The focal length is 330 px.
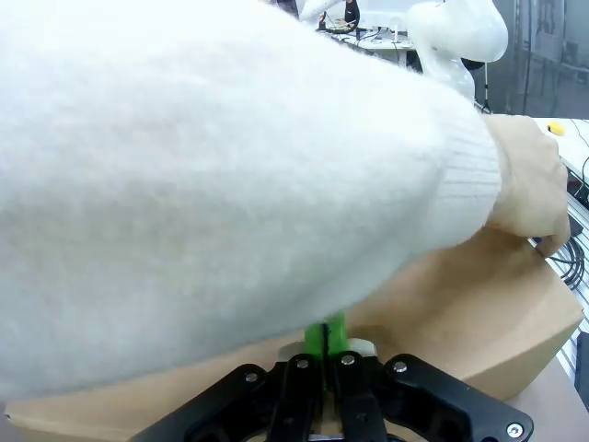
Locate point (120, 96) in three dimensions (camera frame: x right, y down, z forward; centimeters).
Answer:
(-3.8, -2.8, 6.2)

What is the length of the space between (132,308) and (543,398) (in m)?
0.301

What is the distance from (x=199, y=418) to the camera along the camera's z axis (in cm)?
7.7

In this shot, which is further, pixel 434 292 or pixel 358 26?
pixel 358 26

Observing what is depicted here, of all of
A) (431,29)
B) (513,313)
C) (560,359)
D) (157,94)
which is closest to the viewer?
(157,94)

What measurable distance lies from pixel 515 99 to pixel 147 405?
3831 millimetres

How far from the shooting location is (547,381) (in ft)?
0.665

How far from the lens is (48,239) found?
61mm

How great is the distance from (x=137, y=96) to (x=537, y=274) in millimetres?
230

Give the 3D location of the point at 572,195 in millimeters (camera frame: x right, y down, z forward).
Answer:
(730, -78, 649)

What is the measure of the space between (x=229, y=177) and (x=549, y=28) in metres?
3.545

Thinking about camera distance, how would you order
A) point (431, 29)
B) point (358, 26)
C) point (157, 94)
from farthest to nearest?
point (358, 26), point (431, 29), point (157, 94)

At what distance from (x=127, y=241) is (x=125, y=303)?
1.4 centimetres

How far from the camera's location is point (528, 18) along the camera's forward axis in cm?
213.6

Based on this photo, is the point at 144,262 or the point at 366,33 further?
the point at 366,33

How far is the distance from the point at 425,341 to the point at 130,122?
0.158 metres

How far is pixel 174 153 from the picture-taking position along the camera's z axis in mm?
64

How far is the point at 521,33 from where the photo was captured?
230.6cm

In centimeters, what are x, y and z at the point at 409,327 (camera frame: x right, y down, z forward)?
(6.1, 5.3, 16.1)

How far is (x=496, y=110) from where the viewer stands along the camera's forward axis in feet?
10.126

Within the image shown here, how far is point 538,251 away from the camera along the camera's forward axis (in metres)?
0.190

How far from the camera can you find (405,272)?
0.191m

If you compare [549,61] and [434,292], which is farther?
[549,61]
